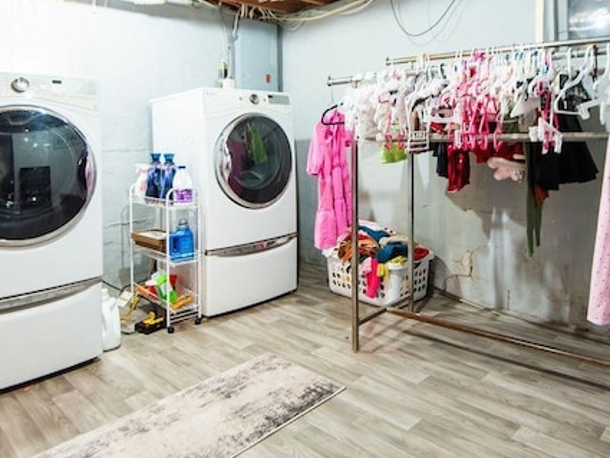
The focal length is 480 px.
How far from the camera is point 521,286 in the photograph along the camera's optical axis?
3226 mm

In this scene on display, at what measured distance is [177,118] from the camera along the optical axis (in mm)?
3391

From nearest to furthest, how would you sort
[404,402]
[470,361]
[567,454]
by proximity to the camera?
[567,454]
[404,402]
[470,361]

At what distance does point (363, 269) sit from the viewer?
3.42m

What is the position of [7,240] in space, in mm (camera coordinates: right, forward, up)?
(-1382, 2266, -54)

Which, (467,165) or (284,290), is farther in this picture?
(284,290)

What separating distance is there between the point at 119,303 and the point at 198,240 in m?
0.77

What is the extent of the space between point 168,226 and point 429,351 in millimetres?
1751

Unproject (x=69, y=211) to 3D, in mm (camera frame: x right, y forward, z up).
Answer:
(-1191, 2464, 87)

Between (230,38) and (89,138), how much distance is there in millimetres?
2125

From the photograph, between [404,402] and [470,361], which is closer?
[404,402]

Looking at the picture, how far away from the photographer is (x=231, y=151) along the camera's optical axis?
3.28m

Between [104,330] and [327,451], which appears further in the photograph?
[104,330]

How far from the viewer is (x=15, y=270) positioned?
229 centimetres

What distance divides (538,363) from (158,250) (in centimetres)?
235

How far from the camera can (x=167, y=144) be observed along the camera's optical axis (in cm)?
353

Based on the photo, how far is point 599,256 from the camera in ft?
6.33

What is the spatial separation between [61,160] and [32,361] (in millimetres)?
1005

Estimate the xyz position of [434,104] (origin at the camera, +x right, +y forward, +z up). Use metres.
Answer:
(0.62, 2.32, 0.60)

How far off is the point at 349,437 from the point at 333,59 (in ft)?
10.5

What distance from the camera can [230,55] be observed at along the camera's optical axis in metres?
4.26

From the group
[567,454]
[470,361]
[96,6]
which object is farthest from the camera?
[96,6]

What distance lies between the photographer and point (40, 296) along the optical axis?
2379 mm
